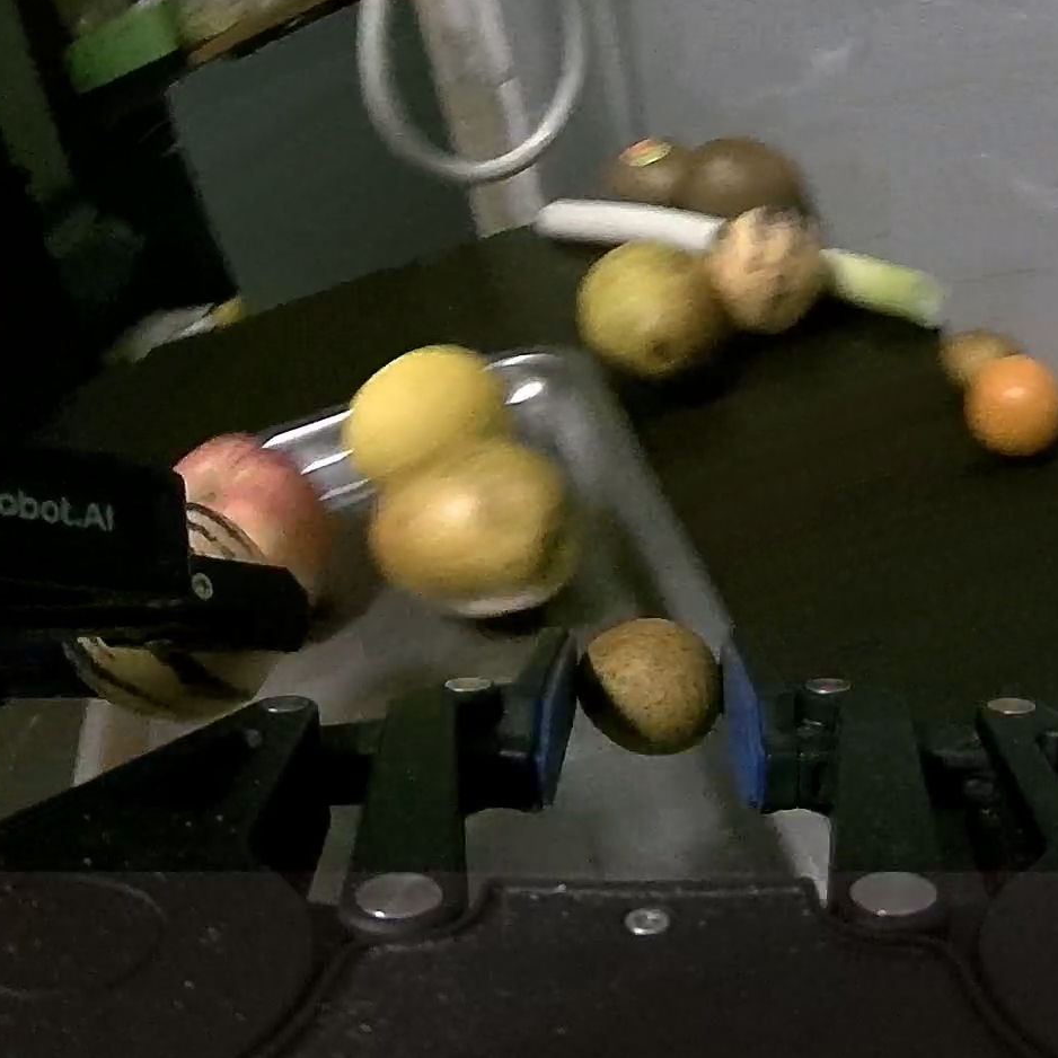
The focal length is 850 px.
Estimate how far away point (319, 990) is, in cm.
4.3
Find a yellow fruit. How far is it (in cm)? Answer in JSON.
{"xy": [428, 402], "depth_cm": 27.2}
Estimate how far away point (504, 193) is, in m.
0.769
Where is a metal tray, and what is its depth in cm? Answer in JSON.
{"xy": [628, 814], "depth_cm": 19.3}
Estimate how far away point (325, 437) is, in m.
0.339
